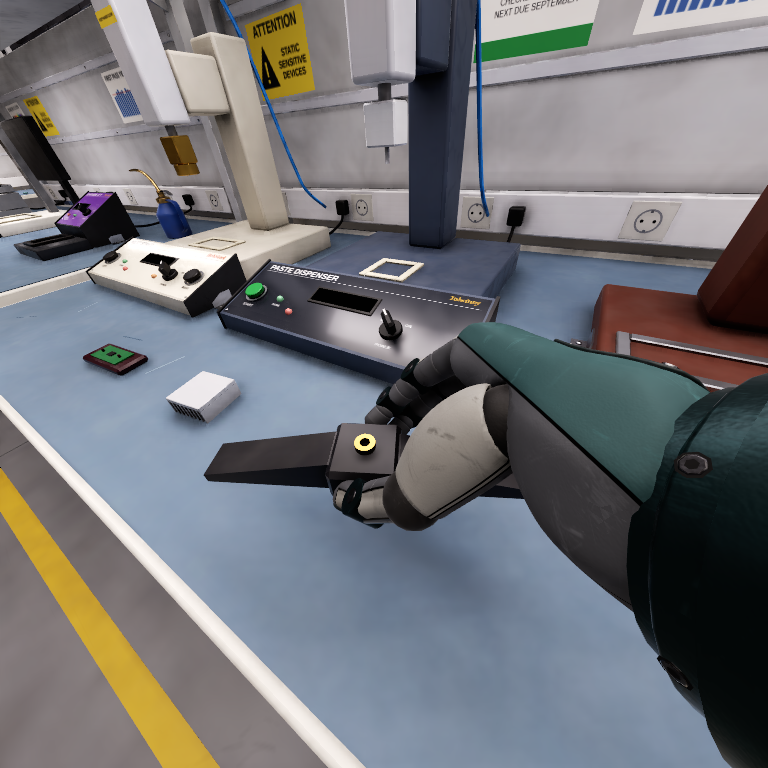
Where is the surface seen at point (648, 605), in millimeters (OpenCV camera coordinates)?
(41, 35, 46)

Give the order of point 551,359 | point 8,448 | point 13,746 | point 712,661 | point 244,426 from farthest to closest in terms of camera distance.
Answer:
point 8,448, point 13,746, point 244,426, point 551,359, point 712,661

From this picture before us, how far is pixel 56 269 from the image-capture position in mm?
780

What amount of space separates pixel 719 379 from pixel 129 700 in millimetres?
1368

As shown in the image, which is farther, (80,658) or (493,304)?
(80,658)

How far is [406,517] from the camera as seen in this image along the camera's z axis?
9.8 cm

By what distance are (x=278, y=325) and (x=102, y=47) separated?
4.748 feet

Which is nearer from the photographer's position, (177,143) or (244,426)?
(244,426)

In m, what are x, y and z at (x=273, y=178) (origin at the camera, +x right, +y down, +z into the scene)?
(-0.271, -0.504, 0.717)

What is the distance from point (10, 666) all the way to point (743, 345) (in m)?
1.74

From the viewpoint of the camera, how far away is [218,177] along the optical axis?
1.06m

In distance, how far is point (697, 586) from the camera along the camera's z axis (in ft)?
0.12

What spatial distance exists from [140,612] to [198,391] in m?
1.07

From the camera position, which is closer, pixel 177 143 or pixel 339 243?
pixel 177 143

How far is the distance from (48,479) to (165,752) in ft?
4.07

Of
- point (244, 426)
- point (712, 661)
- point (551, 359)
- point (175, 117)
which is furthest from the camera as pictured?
point (175, 117)

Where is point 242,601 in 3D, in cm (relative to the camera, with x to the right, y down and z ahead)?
(-9.1, 14.0, 18.9)

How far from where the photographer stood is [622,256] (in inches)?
24.02

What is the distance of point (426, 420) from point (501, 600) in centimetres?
16.1

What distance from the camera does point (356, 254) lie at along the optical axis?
0.56 meters

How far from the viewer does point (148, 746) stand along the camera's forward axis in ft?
2.31

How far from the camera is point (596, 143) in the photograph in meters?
0.54

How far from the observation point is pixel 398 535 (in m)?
0.21
